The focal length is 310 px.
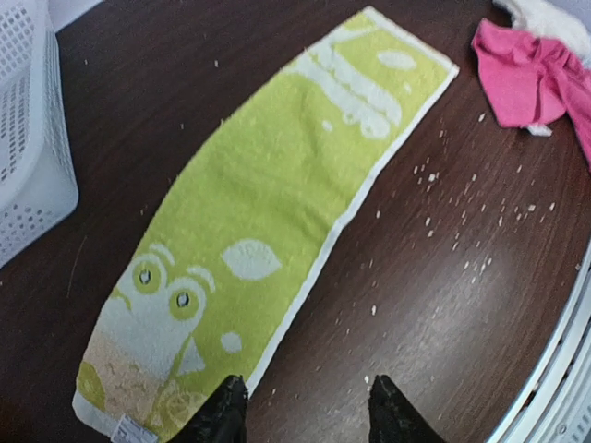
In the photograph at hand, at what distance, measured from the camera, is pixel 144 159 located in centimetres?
24.0

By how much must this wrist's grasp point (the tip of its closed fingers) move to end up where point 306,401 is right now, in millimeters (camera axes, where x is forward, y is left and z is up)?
(103, -1, -66)

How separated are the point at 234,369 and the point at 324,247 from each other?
107mm

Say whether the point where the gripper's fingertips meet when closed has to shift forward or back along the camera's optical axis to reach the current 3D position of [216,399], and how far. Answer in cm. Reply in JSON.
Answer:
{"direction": "back", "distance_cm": 1.8}

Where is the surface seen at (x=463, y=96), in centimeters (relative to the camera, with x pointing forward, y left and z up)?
(27.4, -16.6, 14.0)

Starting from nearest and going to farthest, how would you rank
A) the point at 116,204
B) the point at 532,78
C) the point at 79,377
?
1. the point at 79,377
2. the point at 116,204
3. the point at 532,78

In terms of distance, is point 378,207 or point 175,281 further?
point 378,207

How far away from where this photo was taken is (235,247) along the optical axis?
0.219 meters

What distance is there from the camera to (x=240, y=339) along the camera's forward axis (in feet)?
0.647

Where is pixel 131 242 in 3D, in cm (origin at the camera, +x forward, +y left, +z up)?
(22.1, 13.6, -0.9)

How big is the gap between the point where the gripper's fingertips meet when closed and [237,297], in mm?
122

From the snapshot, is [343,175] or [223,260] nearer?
[223,260]

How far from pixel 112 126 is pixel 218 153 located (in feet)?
0.395

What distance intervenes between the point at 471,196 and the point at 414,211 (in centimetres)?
6.0

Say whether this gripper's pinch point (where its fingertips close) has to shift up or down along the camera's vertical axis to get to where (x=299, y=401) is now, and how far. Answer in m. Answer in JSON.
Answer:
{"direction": "down", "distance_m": 0.066}

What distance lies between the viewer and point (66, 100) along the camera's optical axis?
25.8 cm

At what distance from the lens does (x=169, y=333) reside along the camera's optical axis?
0.632ft

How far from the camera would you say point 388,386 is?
0.081 meters

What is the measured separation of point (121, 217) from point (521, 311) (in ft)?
1.136

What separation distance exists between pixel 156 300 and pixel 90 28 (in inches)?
15.28

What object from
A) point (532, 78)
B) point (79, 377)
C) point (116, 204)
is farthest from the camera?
point (532, 78)

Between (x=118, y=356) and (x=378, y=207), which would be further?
(x=378, y=207)

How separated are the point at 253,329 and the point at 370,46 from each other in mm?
292

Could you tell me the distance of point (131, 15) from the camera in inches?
11.73

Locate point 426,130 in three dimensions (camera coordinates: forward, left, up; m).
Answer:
(0.258, -0.112, 0.091)

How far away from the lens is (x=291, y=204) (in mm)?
229

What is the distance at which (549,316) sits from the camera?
0.216 meters
